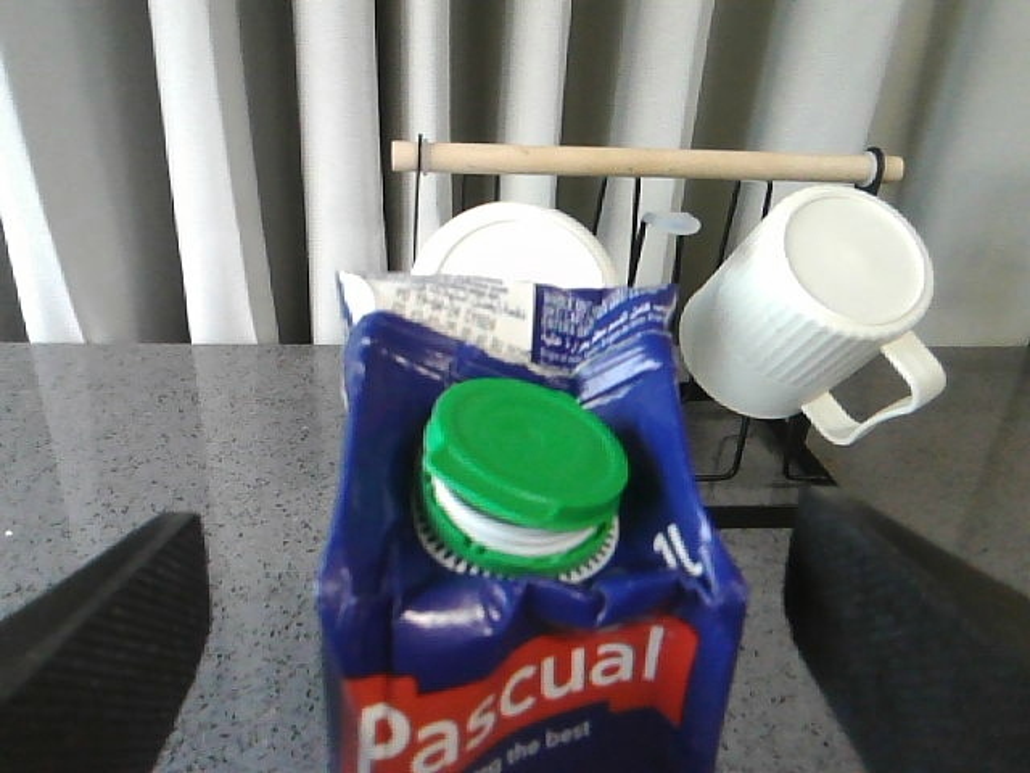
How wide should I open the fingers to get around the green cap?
29 millimetres.
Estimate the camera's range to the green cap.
111 millimetres.
